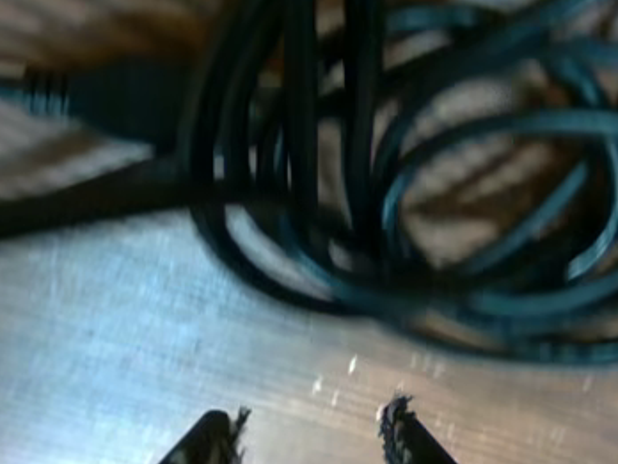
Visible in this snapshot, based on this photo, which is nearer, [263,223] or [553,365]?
[263,223]

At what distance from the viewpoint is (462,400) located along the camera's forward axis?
15.3 cm

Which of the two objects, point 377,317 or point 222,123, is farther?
point 377,317

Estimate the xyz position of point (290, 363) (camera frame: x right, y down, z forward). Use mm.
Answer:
(-5, 32, 142)

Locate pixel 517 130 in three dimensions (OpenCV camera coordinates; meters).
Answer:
(0.039, -0.019, 0.108)

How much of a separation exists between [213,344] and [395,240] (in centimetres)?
5.1

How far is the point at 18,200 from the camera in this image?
115mm

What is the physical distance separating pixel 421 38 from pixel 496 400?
9.9 cm

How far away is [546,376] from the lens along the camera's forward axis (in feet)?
0.493

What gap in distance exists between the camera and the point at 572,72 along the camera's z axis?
0.104 metres

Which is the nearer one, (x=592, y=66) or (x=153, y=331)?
(x=592, y=66)

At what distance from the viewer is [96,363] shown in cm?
13.8

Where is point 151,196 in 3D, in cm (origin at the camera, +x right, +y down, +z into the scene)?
(-3.1, -0.7, 11.4)

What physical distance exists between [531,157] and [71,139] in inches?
3.58

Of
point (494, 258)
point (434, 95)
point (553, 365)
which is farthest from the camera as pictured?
point (553, 365)

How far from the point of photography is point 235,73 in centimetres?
10.0

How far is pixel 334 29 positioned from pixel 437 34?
0.019 metres

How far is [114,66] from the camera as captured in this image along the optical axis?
4.04 inches

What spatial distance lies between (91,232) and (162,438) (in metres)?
0.064

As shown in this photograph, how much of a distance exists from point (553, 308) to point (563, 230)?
0.058 feet

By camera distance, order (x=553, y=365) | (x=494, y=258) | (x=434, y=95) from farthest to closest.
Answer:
1. (x=553, y=365)
2. (x=494, y=258)
3. (x=434, y=95)

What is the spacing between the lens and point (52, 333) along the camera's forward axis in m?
0.132

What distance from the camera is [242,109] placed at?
0.102m
